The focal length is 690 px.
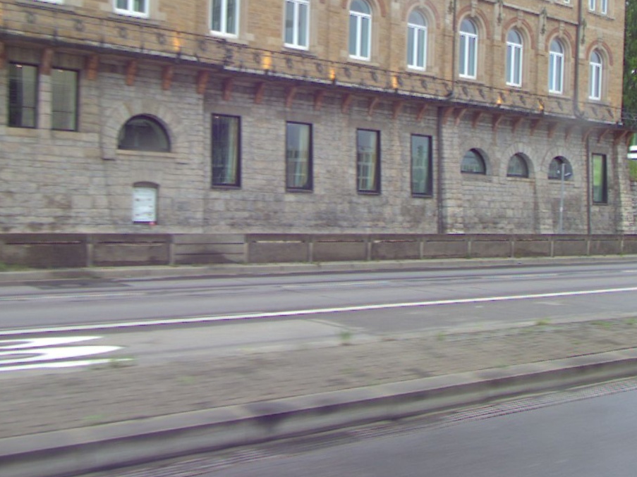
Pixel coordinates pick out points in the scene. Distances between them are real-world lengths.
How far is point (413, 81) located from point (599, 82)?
40.2 feet

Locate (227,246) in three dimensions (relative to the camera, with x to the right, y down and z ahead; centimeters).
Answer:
(-243, 21, 1828)

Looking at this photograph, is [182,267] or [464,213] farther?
[464,213]

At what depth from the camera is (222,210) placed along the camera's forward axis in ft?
73.5

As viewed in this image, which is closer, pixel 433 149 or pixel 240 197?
pixel 240 197

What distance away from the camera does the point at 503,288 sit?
591 inches

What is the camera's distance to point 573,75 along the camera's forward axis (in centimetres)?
3321

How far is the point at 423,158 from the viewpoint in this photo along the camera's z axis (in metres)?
27.8

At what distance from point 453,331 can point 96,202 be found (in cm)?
1382

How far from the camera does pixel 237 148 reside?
22.6 meters

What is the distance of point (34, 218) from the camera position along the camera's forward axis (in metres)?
18.1

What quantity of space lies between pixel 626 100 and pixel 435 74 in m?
19.0

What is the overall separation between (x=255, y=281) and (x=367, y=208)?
11704 mm

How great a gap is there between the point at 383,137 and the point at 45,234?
14.5 m

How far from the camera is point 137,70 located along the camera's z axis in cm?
2001

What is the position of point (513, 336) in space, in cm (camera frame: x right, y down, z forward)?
(205, 99, 765)

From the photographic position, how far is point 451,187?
2806 centimetres

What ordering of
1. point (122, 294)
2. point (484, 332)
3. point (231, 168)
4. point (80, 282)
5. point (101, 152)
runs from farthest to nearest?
point (231, 168), point (101, 152), point (80, 282), point (122, 294), point (484, 332)

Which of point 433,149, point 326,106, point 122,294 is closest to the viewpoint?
point 122,294

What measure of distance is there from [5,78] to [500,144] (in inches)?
801

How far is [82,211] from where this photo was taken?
61.9 feet

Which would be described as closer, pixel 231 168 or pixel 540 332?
pixel 540 332

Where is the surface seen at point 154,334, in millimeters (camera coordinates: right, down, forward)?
(-1998, 1118, 8338)
